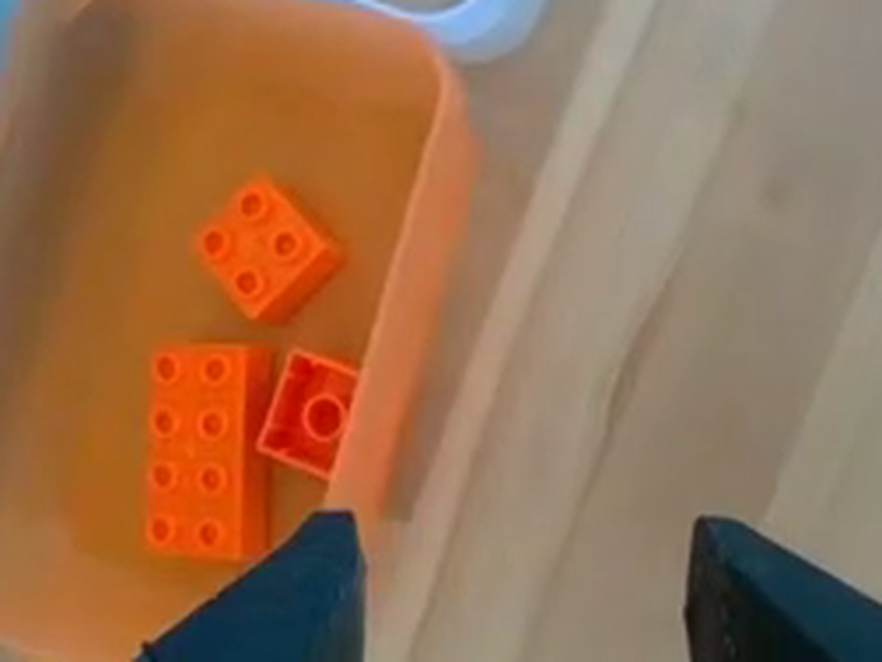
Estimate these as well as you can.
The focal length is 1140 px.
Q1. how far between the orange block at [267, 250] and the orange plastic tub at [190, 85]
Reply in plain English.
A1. Approximately 63 mm.

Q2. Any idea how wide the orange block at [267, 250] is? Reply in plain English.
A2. Looks like 38 mm.

